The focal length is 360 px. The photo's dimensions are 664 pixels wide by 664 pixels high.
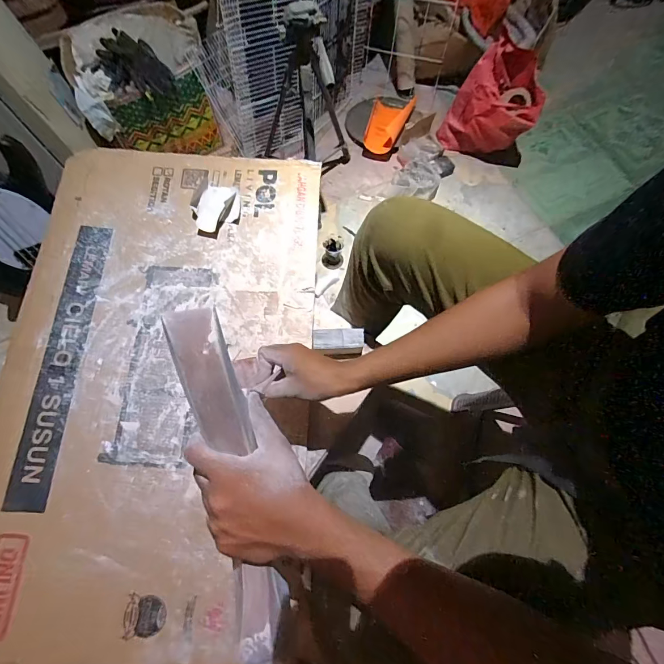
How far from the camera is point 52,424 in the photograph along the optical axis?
1.858 ft

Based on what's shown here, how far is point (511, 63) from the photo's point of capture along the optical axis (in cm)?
117.5

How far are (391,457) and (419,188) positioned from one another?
33.84 inches

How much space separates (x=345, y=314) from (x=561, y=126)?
51.56 inches

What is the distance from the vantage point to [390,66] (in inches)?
55.50

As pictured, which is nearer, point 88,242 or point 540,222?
point 88,242

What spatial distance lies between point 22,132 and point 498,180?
1430 millimetres

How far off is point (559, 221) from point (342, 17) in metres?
0.962

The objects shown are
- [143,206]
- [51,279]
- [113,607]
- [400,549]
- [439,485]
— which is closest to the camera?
[400,549]

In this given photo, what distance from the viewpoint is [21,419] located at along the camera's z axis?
556 millimetres

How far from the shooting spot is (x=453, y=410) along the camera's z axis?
102.8cm

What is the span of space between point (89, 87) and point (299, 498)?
1386 millimetres

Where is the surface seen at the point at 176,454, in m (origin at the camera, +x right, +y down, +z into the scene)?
(-0.258, 0.203, 0.575)

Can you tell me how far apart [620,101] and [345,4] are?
1105mm

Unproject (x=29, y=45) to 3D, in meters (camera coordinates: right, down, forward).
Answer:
(-0.779, -0.731, 0.937)

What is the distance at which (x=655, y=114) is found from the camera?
4.783 feet

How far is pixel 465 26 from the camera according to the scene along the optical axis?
130.4cm

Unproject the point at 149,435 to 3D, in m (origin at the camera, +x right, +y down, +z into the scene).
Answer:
(-0.304, 0.174, 0.582)

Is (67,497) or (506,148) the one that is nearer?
(67,497)

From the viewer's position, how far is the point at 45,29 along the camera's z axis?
108.9 cm

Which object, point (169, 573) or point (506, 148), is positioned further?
point (506, 148)

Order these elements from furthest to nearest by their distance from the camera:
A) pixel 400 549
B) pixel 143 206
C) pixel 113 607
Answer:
1. pixel 143 206
2. pixel 113 607
3. pixel 400 549

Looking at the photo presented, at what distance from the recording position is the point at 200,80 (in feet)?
3.659
